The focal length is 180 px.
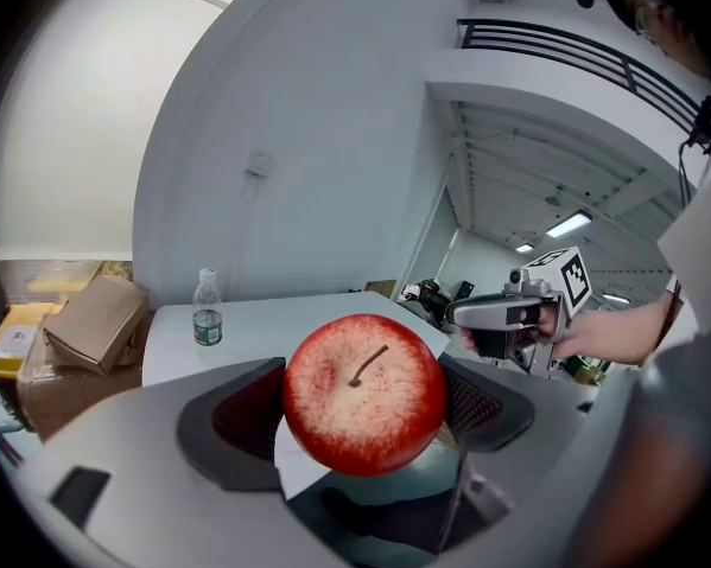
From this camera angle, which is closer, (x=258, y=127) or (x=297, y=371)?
(x=297, y=371)

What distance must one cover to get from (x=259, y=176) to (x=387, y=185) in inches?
32.84

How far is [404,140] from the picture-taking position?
96.8cm

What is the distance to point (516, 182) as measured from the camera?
5.569 feet

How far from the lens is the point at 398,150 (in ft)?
3.196

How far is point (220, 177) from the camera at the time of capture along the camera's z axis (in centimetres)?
42.3

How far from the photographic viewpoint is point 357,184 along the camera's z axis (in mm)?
880

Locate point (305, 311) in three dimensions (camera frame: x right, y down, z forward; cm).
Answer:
(-19.9, 11.0, 70.0)

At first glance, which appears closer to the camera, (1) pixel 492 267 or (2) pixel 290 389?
(2) pixel 290 389

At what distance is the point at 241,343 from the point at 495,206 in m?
4.260

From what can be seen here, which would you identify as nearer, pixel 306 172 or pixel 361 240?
pixel 306 172

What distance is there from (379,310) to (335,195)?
24.60 inches

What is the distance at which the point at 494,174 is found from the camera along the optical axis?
1.885m

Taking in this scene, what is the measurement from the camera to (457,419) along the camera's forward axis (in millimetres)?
63

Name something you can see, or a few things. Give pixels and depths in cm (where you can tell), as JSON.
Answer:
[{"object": "red apple", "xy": [363, 390], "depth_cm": 6.4}, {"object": "small water bottle", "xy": [207, 311]}]

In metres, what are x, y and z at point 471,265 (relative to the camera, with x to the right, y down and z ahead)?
(3.378, -0.534, 4.601)

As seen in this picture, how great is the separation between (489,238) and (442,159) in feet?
13.188

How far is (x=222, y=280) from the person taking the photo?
1.927 ft
